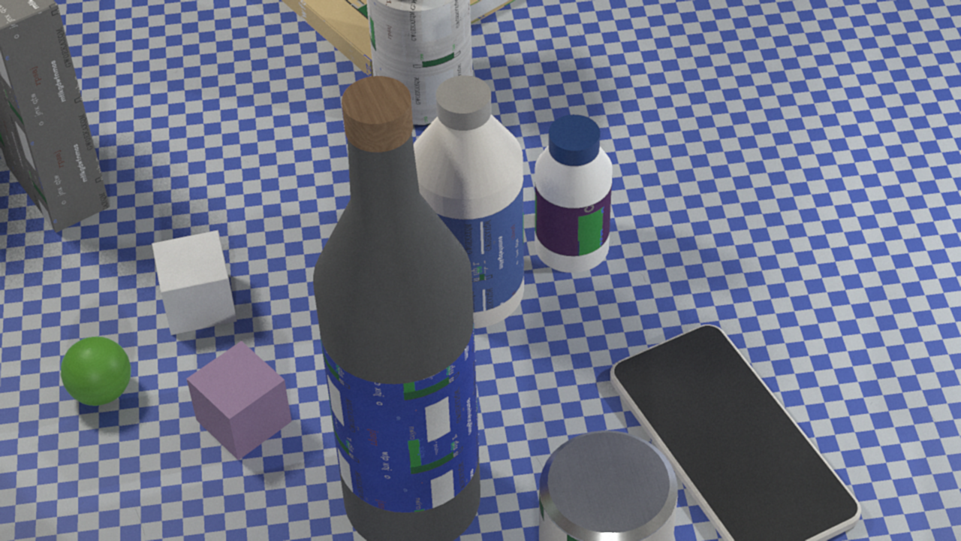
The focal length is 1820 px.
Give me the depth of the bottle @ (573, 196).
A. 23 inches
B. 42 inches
B.
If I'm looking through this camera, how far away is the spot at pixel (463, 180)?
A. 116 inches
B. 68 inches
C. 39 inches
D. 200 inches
C.
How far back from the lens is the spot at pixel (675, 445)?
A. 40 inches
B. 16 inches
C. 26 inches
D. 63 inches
A.
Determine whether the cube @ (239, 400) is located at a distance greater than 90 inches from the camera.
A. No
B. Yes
A.
